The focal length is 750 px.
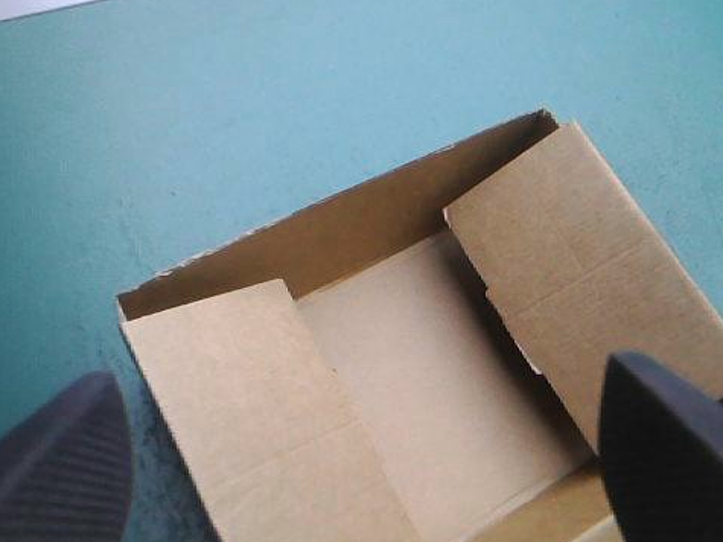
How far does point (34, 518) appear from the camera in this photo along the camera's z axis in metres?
0.090

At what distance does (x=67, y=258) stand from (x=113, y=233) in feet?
0.106

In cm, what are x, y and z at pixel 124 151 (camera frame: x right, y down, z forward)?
(-16.9, -8.5, 53.1)

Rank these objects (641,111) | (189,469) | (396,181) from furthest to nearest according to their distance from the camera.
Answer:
1. (641,111)
2. (396,181)
3. (189,469)

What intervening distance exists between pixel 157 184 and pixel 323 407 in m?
0.214

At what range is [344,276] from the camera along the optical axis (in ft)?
1.684

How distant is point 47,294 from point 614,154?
0.421m

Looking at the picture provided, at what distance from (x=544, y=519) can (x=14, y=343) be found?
1.086 feet

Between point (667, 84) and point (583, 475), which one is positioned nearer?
point (583, 475)

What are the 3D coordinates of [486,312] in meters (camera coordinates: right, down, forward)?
(0.086, 0.028, 0.520)

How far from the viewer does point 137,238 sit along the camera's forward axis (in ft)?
1.663

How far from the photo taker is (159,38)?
570 millimetres

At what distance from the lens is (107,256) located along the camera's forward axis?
1.640 ft

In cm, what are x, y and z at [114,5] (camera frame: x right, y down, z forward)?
(-19.2, -20.8, 57.7)

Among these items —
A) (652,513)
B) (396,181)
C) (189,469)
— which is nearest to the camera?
(652,513)

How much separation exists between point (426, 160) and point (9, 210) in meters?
0.282

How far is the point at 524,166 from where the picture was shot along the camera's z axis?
462mm

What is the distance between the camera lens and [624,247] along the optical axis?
0.433 meters

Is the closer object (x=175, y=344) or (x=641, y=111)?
(x=175, y=344)

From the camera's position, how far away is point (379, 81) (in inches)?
22.93

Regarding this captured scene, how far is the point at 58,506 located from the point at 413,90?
1.712 ft

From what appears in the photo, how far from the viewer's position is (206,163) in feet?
1.755
